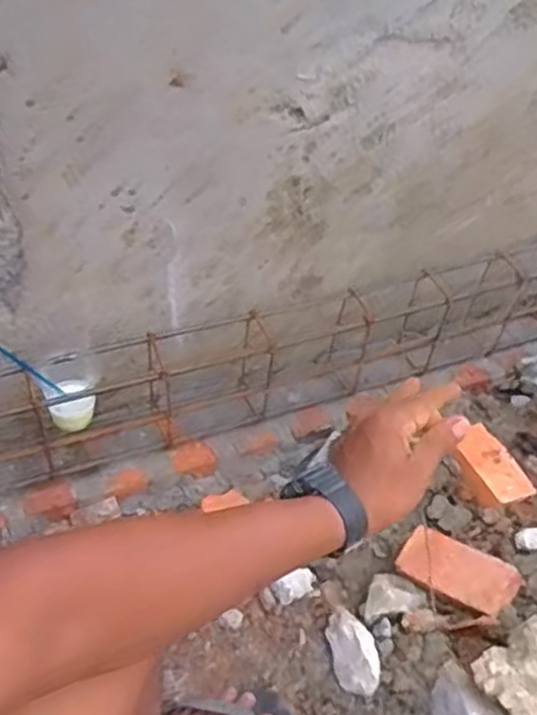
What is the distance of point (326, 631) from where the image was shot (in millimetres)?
1019

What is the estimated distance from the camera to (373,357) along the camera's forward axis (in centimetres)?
143.5

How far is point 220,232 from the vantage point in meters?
1.202

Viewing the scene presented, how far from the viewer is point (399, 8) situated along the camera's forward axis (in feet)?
3.559

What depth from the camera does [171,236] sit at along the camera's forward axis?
1.163 metres

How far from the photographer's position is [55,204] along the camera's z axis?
1.051 metres

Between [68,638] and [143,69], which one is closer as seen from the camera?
[68,638]

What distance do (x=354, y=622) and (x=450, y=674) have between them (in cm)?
14.7

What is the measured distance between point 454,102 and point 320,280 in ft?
1.205

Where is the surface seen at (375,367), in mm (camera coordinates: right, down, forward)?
(199, 20, 1413)

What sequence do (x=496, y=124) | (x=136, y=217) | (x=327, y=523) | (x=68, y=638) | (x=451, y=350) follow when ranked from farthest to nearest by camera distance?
(x=451, y=350) → (x=496, y=124) → (x=136, y=217) → (x=327, y=523) → (x=68, y=638)

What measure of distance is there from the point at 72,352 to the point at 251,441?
1.161ft

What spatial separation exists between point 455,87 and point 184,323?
57.8 centimetres

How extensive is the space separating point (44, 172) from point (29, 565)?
71.4 cm

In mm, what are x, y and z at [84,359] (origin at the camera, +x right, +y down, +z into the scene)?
(-286, 4, 1178)

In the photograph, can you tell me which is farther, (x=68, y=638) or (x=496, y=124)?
(x=496, y=124)

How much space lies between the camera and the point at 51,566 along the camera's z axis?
424 mm

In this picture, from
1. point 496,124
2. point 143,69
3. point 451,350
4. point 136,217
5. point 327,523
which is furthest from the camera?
point 451,350

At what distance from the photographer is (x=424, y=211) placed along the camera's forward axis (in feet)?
4.503

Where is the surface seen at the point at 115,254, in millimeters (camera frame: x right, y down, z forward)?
(-228, -153, 1138)

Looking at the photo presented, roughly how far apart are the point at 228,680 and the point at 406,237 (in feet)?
2.684

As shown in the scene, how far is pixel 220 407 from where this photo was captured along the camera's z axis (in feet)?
4.415

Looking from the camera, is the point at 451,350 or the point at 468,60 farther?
the point at 451,350
